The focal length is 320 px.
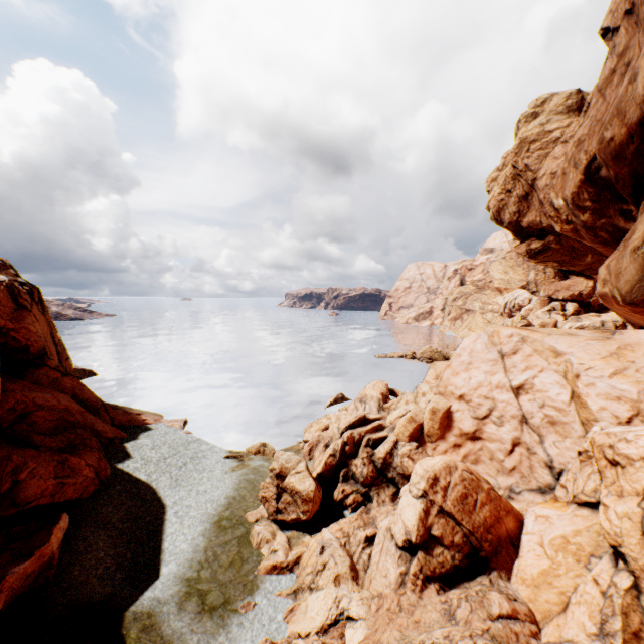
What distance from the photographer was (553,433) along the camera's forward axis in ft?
43.3

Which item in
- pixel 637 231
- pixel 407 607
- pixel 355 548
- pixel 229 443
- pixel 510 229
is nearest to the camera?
pixel 637 231

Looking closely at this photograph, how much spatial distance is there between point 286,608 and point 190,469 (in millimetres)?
11228

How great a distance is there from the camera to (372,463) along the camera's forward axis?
58.8 feet

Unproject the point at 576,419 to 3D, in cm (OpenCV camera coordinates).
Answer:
(981, 375, 1244)

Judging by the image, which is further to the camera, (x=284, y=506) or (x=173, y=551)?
(x=284, y=506)

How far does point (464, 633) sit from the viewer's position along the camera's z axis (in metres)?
8.84

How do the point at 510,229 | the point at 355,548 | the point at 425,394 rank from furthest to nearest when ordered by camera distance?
the point at 510,229, the point at 425,394, the point at 355,548

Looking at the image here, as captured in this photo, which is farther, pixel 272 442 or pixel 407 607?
pixel 272 442

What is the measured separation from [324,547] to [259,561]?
314 cm

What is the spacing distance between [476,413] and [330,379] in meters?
31.3

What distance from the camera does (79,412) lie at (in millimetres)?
21984

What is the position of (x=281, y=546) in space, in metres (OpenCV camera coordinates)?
(-1.84, 10.13, 14.50)

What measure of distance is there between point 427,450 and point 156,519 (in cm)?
1420

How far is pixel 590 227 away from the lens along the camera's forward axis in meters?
11.8

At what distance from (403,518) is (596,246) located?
12.8 metres

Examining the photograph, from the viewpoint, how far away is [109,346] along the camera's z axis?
231ft

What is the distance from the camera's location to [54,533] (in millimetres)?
10617

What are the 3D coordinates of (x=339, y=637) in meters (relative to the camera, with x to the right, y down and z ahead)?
(0.58, 10.30, 10.52)

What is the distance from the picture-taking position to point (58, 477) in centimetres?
1563

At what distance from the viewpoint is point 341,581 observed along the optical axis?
12.2 meters

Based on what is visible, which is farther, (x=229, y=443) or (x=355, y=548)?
(x=229, y=443)

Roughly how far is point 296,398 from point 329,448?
64.1 ft
